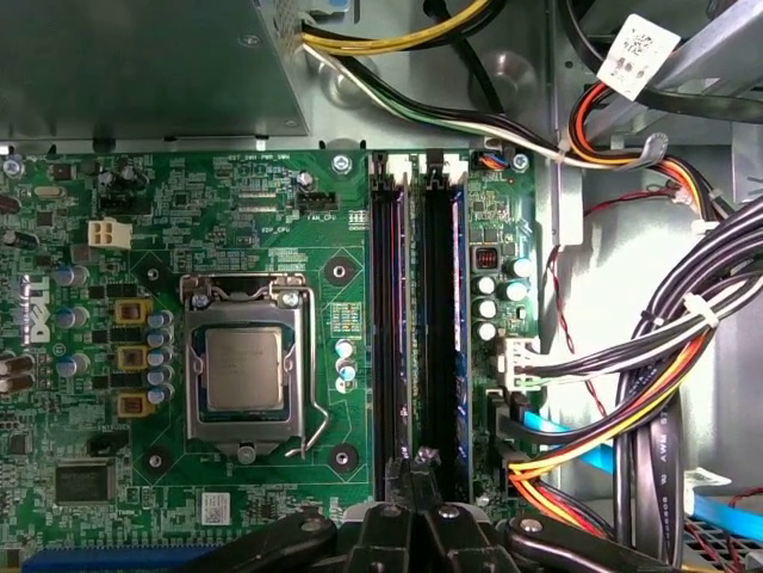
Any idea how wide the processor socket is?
2.9 cm.
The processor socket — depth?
18.4 cm.
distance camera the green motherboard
18.9 cm.
